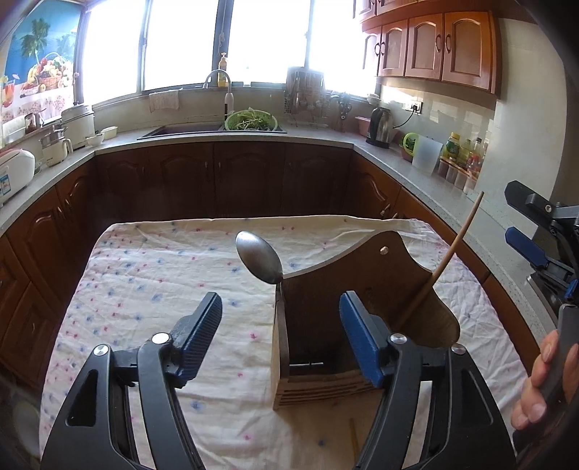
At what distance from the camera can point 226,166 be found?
1.060 meters

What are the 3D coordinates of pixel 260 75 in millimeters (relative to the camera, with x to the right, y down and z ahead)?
(-137, -1203, 1335)

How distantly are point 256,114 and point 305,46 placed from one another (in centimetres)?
80.9

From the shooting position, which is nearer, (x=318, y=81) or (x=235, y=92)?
(x=318, y=81)

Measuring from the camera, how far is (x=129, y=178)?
3.238ft

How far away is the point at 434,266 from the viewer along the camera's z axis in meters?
0.385

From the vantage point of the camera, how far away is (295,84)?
3.769 feet

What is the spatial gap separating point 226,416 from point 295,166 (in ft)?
3.593

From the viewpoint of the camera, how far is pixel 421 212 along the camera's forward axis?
614 mm

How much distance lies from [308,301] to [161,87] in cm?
189.7

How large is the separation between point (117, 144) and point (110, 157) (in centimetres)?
7.7

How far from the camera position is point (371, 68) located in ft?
3.704

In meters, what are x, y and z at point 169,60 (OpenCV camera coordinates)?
(-0.848, -1.375, 1.174)

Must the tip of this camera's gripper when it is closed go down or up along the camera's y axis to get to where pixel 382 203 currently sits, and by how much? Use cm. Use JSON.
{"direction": "up", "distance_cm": 17.5}

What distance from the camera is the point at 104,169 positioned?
919mm

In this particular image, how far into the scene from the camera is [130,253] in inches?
13.73

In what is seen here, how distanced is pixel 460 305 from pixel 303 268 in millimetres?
314

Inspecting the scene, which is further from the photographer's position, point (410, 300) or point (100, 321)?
point (100, 321)

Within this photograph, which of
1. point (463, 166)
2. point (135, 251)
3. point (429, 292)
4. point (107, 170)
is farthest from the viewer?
point (107, 170)

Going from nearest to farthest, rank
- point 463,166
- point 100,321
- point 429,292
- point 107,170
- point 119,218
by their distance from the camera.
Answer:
point 429,292
point 100,321
point 463,166
point 107,170
point 119,218

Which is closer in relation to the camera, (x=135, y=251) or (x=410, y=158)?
(x=135, y=251)

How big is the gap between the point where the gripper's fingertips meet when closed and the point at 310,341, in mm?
82

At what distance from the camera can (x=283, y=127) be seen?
1220 mm

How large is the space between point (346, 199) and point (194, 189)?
819 millimetres

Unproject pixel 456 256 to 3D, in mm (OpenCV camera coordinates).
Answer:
(428, 47, 409)

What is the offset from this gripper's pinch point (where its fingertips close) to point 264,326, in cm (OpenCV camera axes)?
(-1.7, 8.0, 14.0)

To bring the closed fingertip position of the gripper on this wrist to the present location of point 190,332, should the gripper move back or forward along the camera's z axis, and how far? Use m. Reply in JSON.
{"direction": "back", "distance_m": 0.054}
